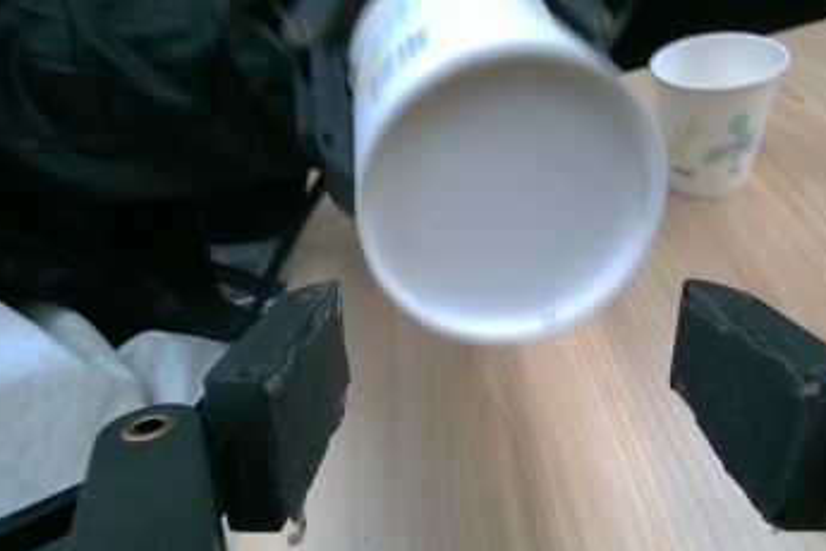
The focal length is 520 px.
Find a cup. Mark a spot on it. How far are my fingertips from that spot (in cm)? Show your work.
Where the fingertips would meet: pixel (509, 317), depth ≈ 11.2 cm
Cup: pixel (717, 70), depth ≈ 32.5 cm
Ahead = object depth − fingertip depth = 32.5 − 11.2 = 21.3 cm
Right of the fingertips ≈ 14.8 cm
Down from the fingertips ≈ -14.3 cm
Distance = √(ahead² + right² + down²) = √(21.3² + 14.8² + (-14.3)²) = 29.6 cm
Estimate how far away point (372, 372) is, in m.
0.291
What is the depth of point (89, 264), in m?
0.341
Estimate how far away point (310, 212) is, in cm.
38.4
